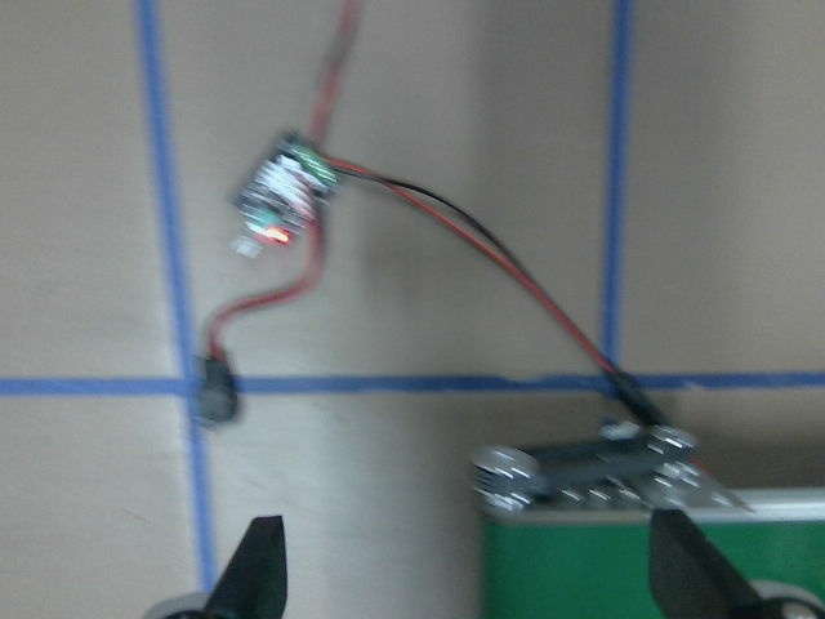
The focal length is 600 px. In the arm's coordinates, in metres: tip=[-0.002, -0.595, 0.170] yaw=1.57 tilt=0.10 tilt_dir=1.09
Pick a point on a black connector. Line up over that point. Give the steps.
Black connector: pixel (219, 406)
Spot straight below the gripper: (412, 362)
Error right in the image ≈ -0.106 m
Error up in the image ≈ -0.017 m
Image right, in the arm's axes = (cos(yaw), sin(yaw)) = (cos(1.57), sin(1.57)) = (0.001, 1.000)
Image up, in the arm's axes = (-sin(yaw), cos(yaw)) = (-1.000, 0.001)
Move = error right × image right + error up × image up = -0.106 × (0.001, 1.000) + (-0.017) × (-1.000, 0.001) = (0.017, -0.106) m
Target = tip + move = (-0.002, -0.595) + (0.017, -0.106) = (0.015, -0.701) m
Length of the move = √(0.017² + (-0.106)²) = 0.107 m
Lined up to begin with (within 0.02 m)? 0.107 ≥ 0.02, so no
